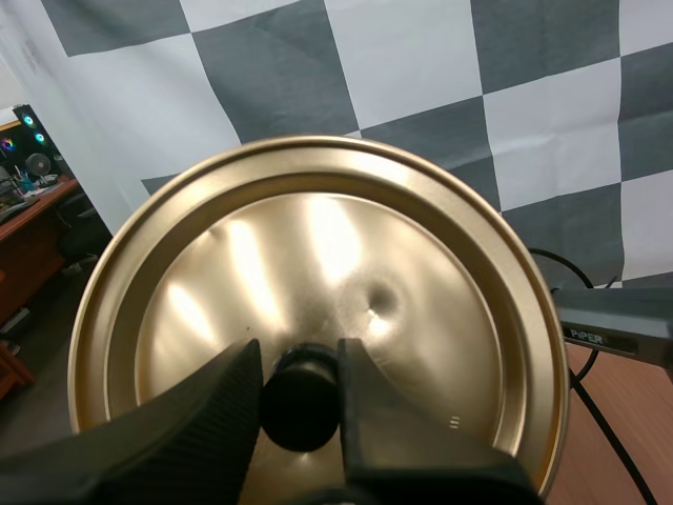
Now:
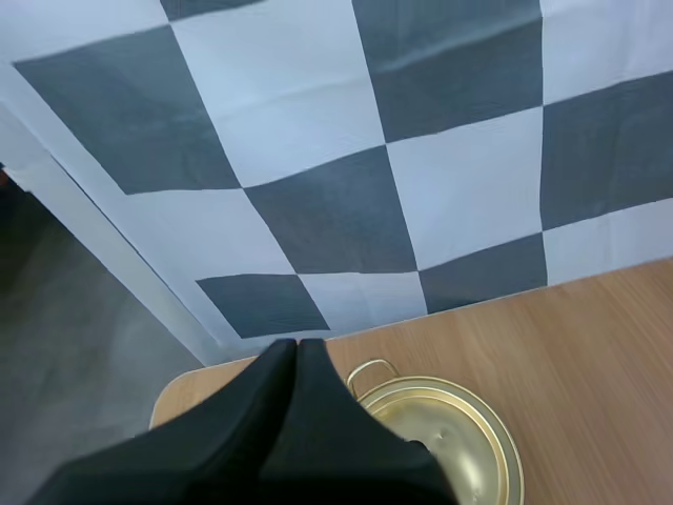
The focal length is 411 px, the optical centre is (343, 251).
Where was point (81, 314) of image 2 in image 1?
hidden
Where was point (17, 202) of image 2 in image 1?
[62, 288]
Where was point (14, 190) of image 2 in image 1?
[61, 278]
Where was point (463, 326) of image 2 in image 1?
hidden
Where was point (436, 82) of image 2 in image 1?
hidden
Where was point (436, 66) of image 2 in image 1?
hidden
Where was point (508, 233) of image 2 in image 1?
hidden
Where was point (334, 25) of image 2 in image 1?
hidden
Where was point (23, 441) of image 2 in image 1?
out of view
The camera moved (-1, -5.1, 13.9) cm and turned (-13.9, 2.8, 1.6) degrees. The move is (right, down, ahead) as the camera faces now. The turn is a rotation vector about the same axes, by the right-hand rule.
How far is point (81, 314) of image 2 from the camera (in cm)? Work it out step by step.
Same point in image 1: hidden, so can't triangulate
Depth by eye ≈ 184.2 cm
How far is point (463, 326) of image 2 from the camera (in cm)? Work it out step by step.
Same point in image 1: hidden, so can't triangulate
Depth by eye ≈ 51.7 cm
